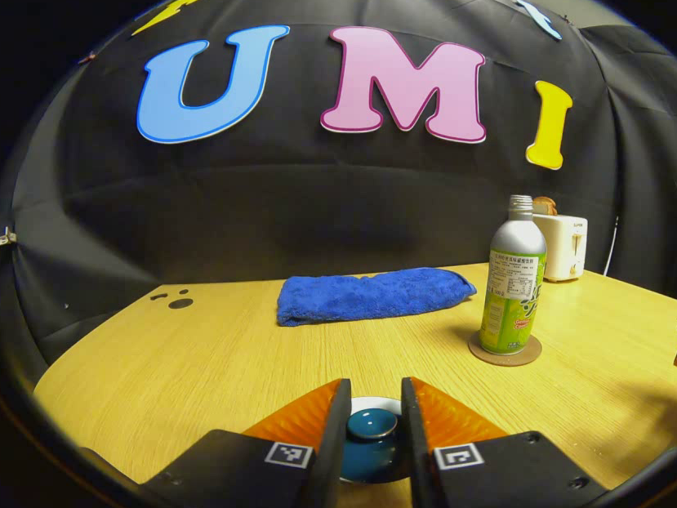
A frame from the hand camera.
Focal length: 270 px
How big is the depth gap between the spot at pixel <325, 173> and the spot at pixel <174, 364>? Answer in mm.
233

How far back from the lens is the spot at pixel <282, 159>? Answer in mm.
462

Give me the depth of the spot at pixel <436, 193>. Answer in mm.
517

From where this photo was taken, how far away is the spot at pixel <396, 305>? Answer in mm.
386

